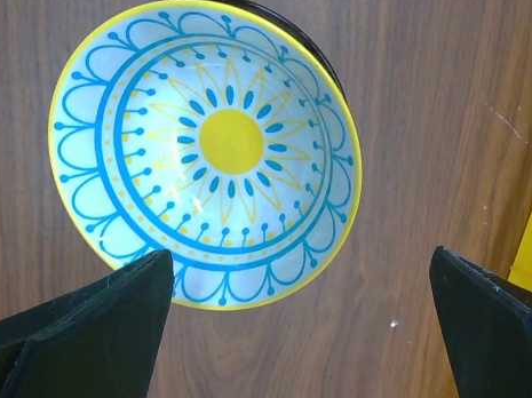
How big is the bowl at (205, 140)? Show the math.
True size ≈ 11.9 cm
Edge pixels: (155, 3), (255, 306)
Size in the image = √((255 − 155)² + (306 − 3)²) = 319 px
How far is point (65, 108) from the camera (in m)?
0.171
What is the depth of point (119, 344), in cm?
10.6
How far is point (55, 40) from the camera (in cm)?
23.7
